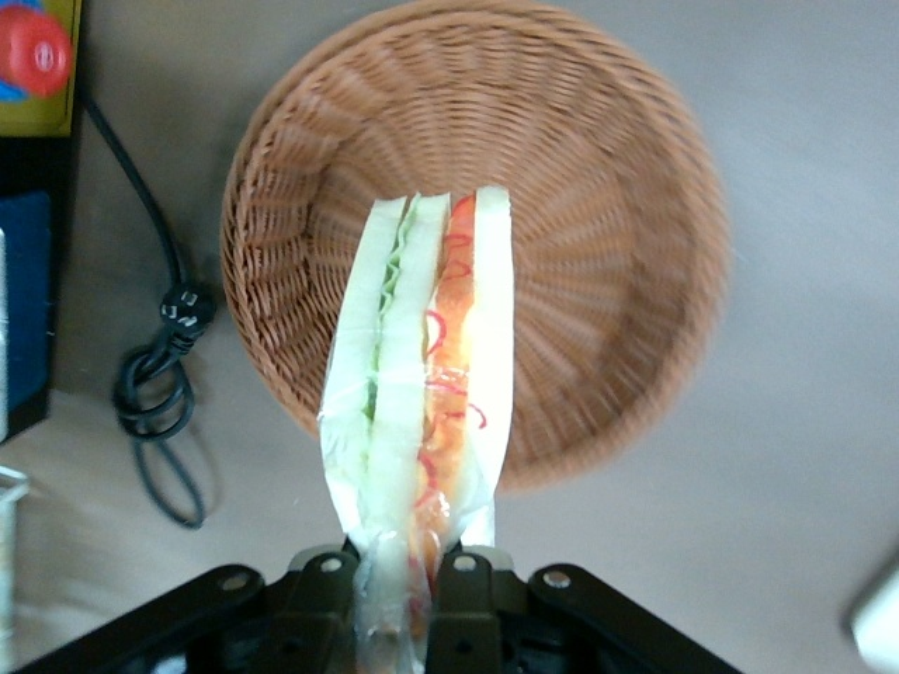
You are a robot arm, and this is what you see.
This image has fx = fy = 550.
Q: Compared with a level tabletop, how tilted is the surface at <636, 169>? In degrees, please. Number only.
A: 58
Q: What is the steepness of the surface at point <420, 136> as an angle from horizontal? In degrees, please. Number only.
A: 3
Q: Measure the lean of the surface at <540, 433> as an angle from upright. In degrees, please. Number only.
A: 34
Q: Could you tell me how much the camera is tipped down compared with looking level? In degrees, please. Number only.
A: 69
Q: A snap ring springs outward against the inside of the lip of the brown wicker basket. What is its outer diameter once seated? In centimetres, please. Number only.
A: 26.6
